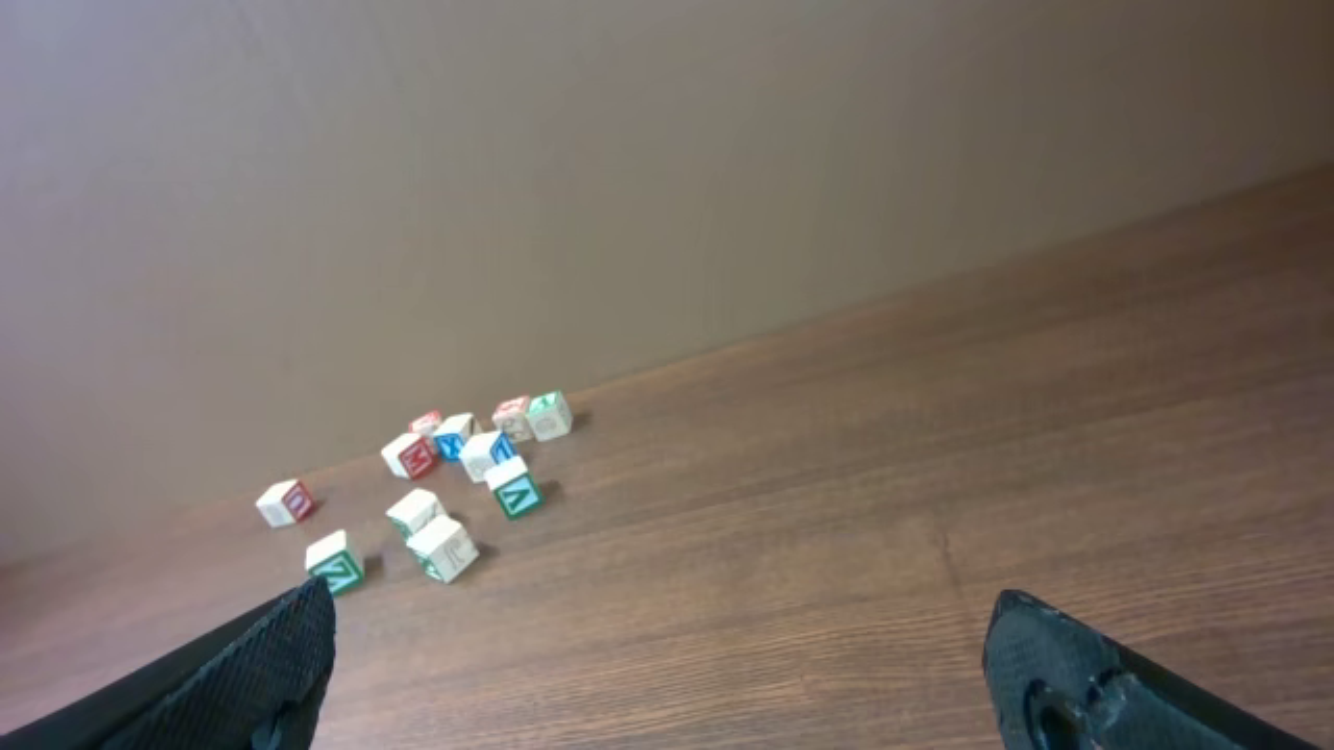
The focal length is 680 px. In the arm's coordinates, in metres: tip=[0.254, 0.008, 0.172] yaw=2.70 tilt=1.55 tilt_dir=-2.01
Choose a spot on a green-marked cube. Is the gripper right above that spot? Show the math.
Green-marked cube: at (511, 482)
Spot straight below the gripper: below the image
Gap right in the image ≈ -0.178 m
Gap up in the image ≈ 0.346 m
Image right, in the arm's axes = (cos(yaw), sin(yaw)) = (cos(2.70), sin(2.70)) = (-0.904, 0.427)
Image up, in the arm's axes = (-sin(yaw), cos(yaw)) = (-0.427, -0.904)
Move = gap right × image right + gap up × image up = -0.178 × (-0.904, 0.427) + 0.346 × (-0.427, -0.904) = (0.013, -0.389) m
New position = tip + move = (0.254, 0.008) + (0.013, -0.389) = (0.267, -0.381) m
Distance to move = √(0.013² + (-0.389)²) = 0.389 m
Lined up (within 0.02 m)? 0.389 ≥ 0.02, so no
